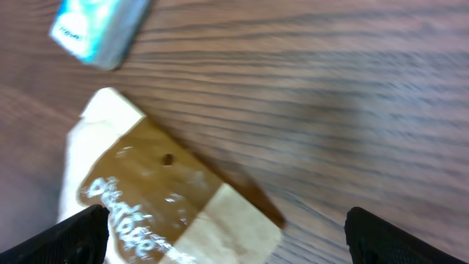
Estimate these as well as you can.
Q1. Advance the TCP 0.61 inches along its approach direction: would it remain short of the packet seen at (183, 220)?
A1. Yep.

Q2. Relative to the TCP, is the packet seen at (183, 220) off to the right?
A2. Nope.

Q3. in the cam frame, jaws up or down toward the packet seen at (183, 220)
A3. Move down in the image.

